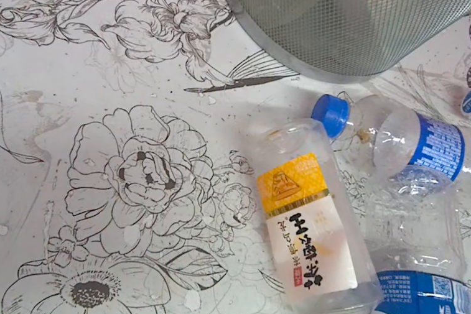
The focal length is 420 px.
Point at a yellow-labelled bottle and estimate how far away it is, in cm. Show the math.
Location: (319, 250)
Endpoints: (274, 262), (361, 232)
Span in pixels = √((361 − 274)² + (262 − 232)²) = 92 px
Physical span ≈ 6.3 cm
Distance = focal length × physical span ÷ span in pixels = 420 × 6.3 ÷ 92 = 28.8 cm
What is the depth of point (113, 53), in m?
0.337
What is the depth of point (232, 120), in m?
0.348
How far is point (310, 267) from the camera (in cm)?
27.9
